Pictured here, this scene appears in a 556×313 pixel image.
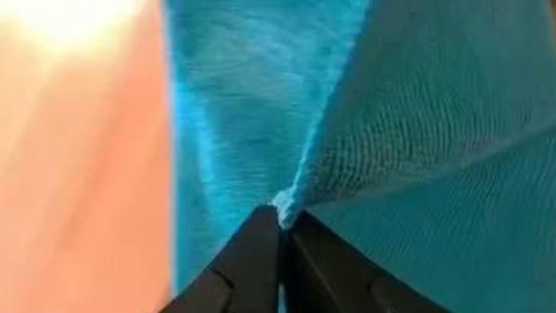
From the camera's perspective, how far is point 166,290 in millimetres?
219

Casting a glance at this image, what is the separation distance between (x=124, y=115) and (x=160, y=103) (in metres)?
0.021

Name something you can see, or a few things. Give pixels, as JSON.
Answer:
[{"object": "teal towel", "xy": [282, 203]}]

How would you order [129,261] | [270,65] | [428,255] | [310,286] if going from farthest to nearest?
1. [129,261]
2. [270,65]
3. [428,255]
4. [310,286]

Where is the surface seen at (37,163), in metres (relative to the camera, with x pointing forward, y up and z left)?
(0.260, -0.004, 0.131)

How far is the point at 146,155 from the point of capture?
0.238 meters

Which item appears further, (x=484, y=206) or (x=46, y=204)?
(x=46, y=204)

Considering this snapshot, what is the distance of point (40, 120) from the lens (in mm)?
266

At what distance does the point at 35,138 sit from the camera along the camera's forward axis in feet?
0.866

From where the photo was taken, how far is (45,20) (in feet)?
0.925

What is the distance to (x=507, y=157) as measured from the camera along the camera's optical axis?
15.3 centimetres

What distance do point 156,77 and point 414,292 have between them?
202mm

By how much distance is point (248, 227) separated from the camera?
0.304 feet

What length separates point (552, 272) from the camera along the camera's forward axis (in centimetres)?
15.9

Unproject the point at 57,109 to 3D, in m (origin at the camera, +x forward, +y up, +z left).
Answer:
(0.263, 0.026, 0.121)

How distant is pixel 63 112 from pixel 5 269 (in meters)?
0.088

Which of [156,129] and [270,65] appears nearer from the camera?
[270,65]
